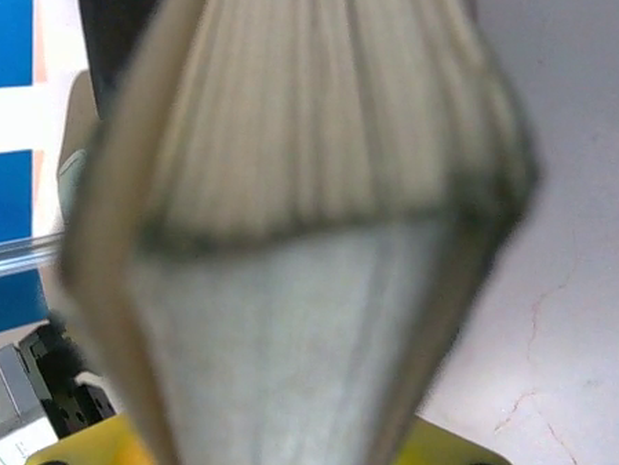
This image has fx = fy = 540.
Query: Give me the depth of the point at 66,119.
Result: 68.8 centimeters
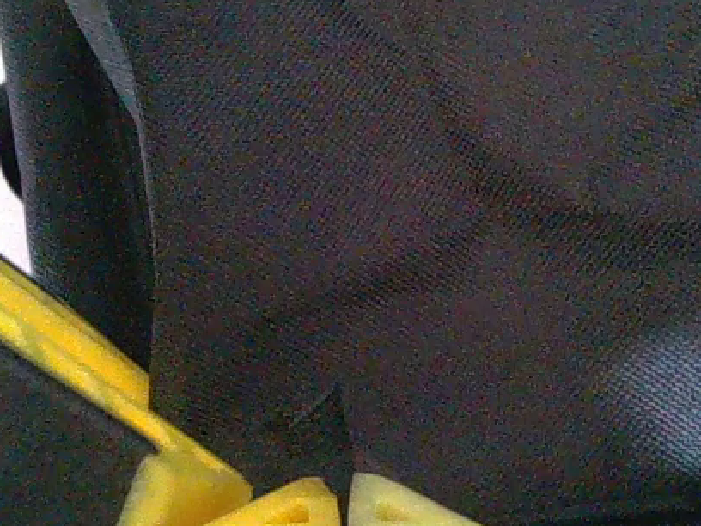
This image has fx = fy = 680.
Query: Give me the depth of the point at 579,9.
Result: 13.6 centimeters
